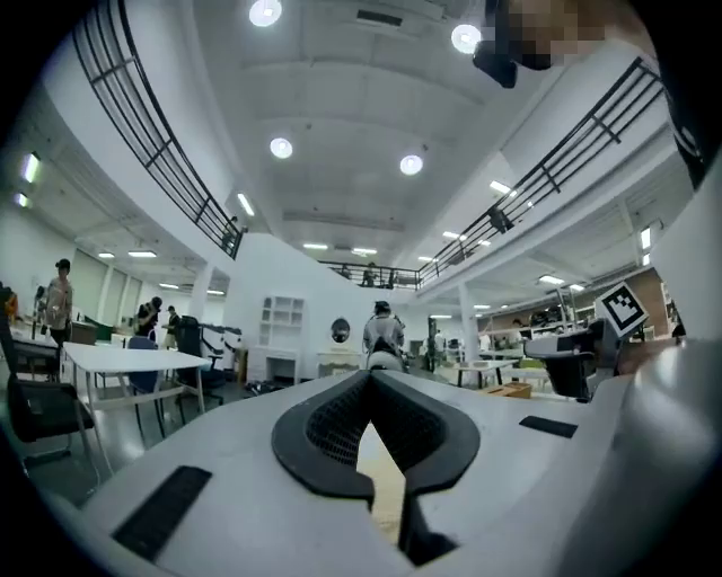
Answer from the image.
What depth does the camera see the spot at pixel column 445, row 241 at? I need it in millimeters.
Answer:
7211 mm
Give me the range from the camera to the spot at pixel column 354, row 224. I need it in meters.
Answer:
7.030 m
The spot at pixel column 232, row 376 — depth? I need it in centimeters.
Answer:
257.7 cm
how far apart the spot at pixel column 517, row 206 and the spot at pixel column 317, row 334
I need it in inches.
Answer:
194.1 in
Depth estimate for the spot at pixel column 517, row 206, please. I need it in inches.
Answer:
96.4 in
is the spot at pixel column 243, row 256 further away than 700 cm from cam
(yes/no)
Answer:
No
